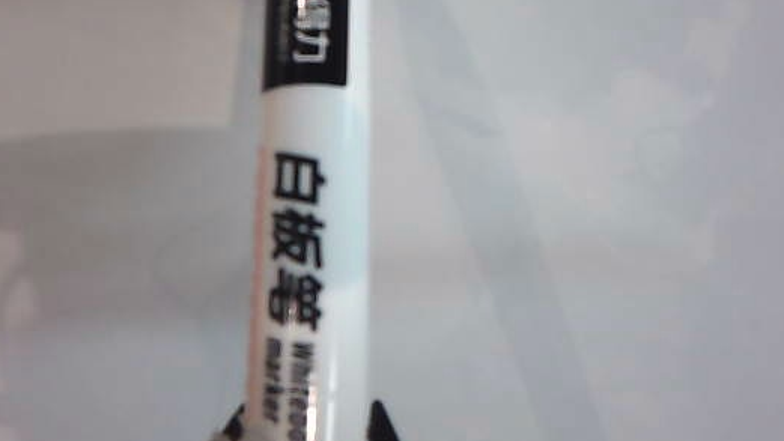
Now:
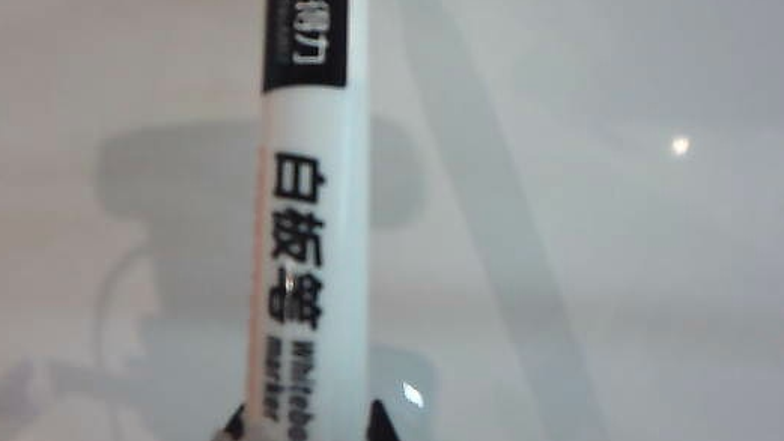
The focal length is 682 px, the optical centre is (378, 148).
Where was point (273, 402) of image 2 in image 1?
on the gripper
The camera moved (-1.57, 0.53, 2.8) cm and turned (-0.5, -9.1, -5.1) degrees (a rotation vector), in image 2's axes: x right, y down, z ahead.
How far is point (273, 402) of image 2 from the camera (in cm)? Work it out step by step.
Match in image 1: it moves with the camera, so can't triangulate
Estimated depth: about 8.5 cm
